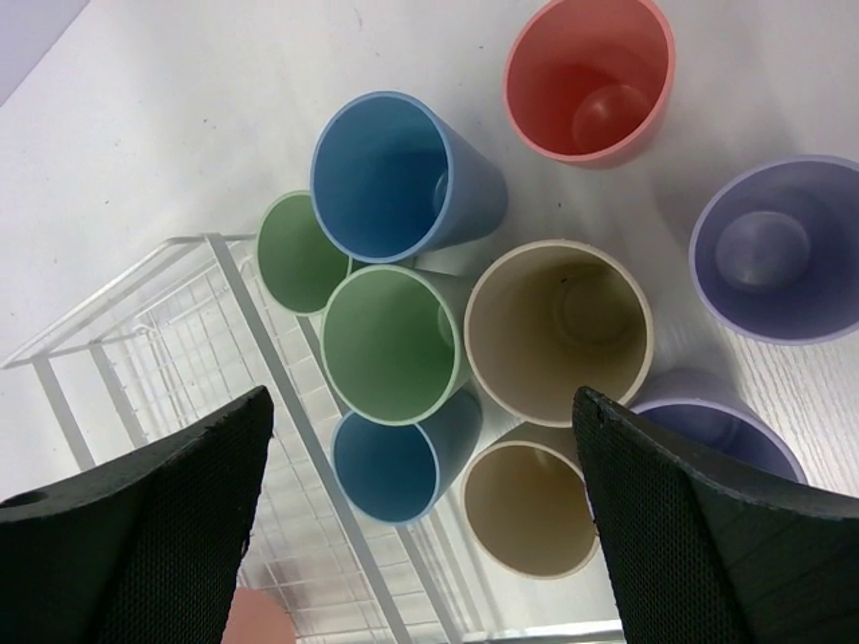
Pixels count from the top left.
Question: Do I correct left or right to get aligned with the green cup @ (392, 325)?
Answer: left

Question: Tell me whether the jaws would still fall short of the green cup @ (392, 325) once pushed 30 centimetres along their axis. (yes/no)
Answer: no

